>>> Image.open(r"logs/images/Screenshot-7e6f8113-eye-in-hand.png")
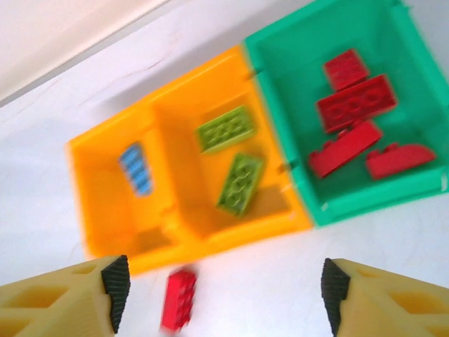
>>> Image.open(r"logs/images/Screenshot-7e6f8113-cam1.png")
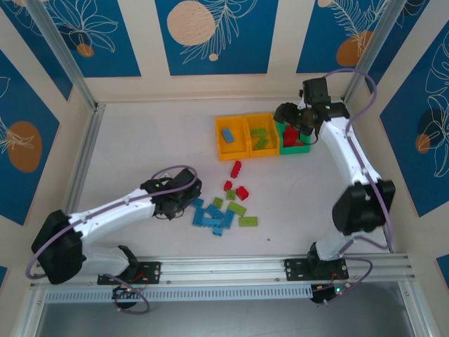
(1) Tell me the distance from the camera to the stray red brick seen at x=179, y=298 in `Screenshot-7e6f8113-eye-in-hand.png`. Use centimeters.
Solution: 31.6
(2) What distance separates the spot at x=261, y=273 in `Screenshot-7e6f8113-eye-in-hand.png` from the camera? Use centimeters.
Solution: 31.1
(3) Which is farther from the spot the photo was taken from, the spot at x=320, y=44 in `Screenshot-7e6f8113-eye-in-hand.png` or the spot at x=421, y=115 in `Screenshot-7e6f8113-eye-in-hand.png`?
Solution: spot at x=320, y=44 in `Screenshot-7e6f8113-eye-in-hand.png`
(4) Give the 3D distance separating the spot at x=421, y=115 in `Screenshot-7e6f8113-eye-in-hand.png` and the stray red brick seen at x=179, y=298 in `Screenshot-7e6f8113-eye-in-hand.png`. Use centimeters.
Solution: 29.8
